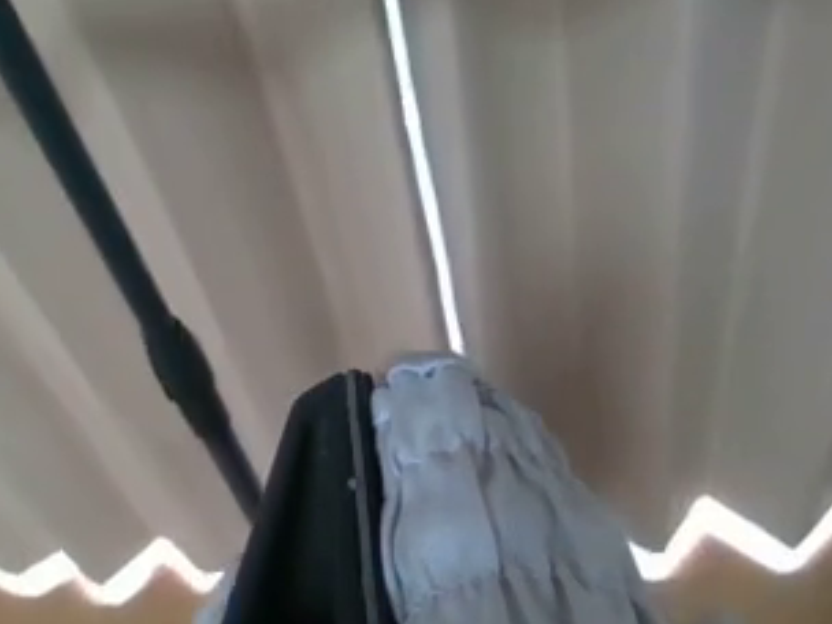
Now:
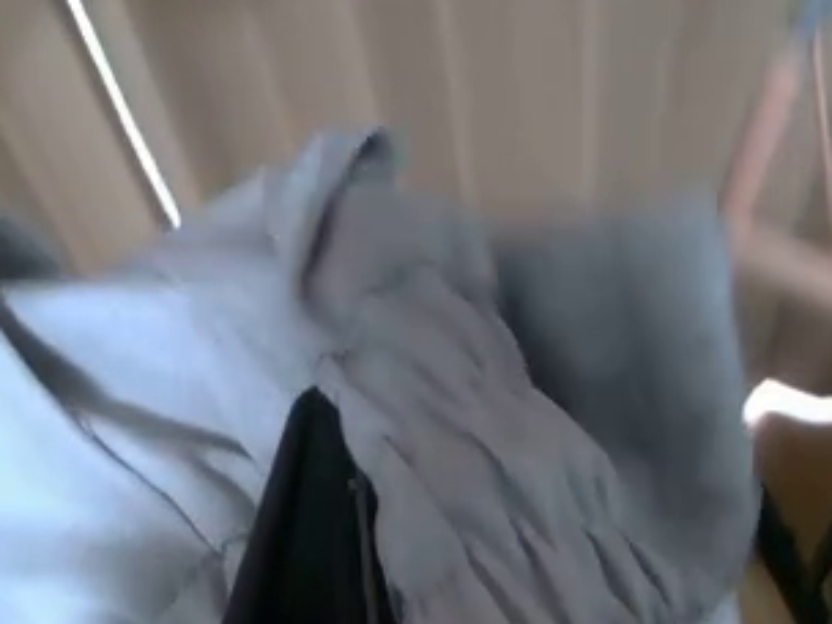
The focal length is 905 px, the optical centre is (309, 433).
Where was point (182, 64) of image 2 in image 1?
[484, 78]
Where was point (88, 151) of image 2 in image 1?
[363, 155]
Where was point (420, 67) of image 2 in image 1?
[738, 107]
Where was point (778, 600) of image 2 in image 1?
out of view
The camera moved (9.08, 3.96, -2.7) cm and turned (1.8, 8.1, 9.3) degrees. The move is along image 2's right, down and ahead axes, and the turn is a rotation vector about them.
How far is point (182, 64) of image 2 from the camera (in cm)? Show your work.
In image 1: (484, 78)
Lens distortion: small
With the camera's turn undone = (484, 78) rotated by (-1.8, -8.1, -9.3) degrees = (298, 102)
Disparity in x = 298 - 182 = 116 px
Pixels from centre = 298 - 309 = -11 px
Depth = (focal length * move right - pixels from centre * move ahead) / disparity = (905 * 9.08 - (-11) * (-2.7)) / 116 = (8217.4 - 29.7) / 116 = 8187.7 / 116 = 70.6 cm
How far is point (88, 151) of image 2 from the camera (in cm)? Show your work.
In image 1: (363, 155)
Lens distortion: small
With the camera's turn undone = (363, 155) rotated by (-1.8, -8.1, -9.3) degrees = (192, 190)
Disparity in x = 192 - 88 = 104 px
Pixels from centre = 192 - 309 = -117 px
Depth = (focal length * move right - pixels from centre * move ahead) / disparity = (905 * 9.08 - (-117) * (-2.7)) / 104 = (8217.4 - 315.9) / 104 = 7901.5 / 104 = 76.0 cm
